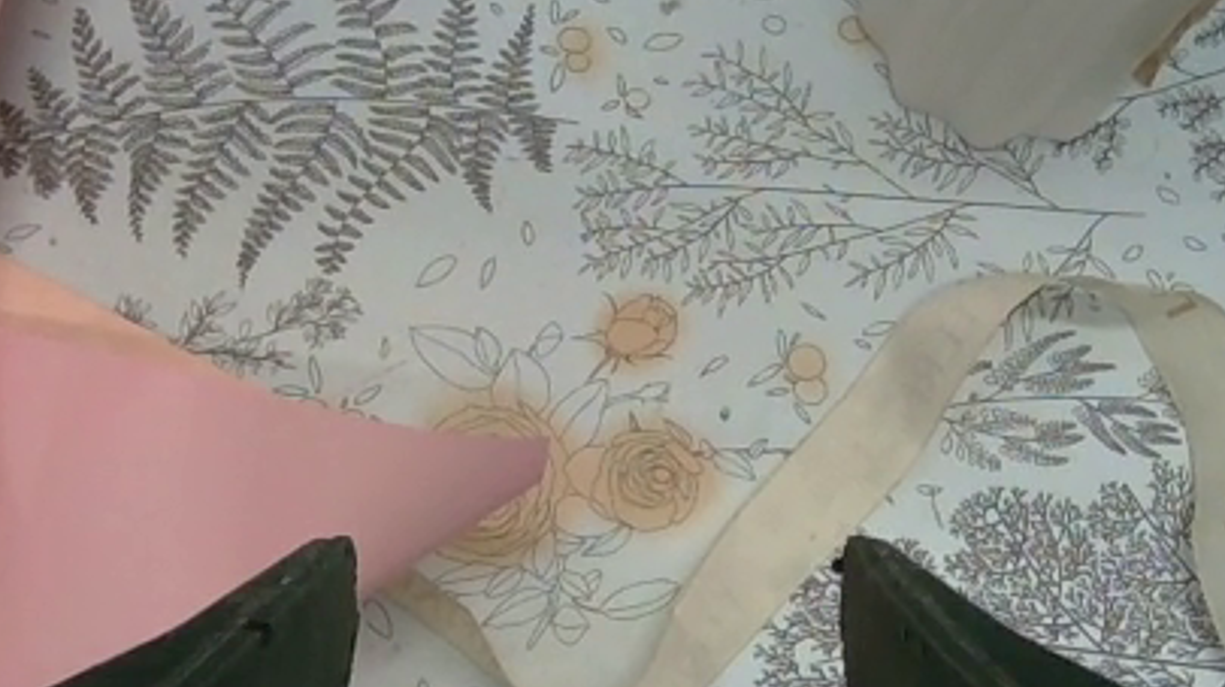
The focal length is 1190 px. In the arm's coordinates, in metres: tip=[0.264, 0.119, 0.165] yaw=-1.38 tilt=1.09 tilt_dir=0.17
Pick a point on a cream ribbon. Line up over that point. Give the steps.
Cream ribbon: pixel (797, 522)
Where the gripper would land: (581, 619)
Gap right in the image ≈ 0.056 m
Gap up in the image ≈ 0.025 m
Image right, in the arm's axes = (cos(yaw), sin(yaw)) = (cos(-1.38), sin(-1.38)) = (0.190, -0.982)
Image up, in the arm's axes = (-sin(yaw), cos(yaw)) = (0.982, 0.190)
Move = gap right · image right + gap up · image up = 0.056 · (0.190, -0.982) + 0.025 · (0.982, 0.190) = (0.035, -0.050) m
New position = tip + move = (0.264, 0.119) + (0.035, -0.050) = (0.299, 0.069) m
Distance to move = √(0.035² + (-0.050)²) = 0.061 m
Lined up already (within 0.02 m)? 0.061 ≥ 0.02, so no
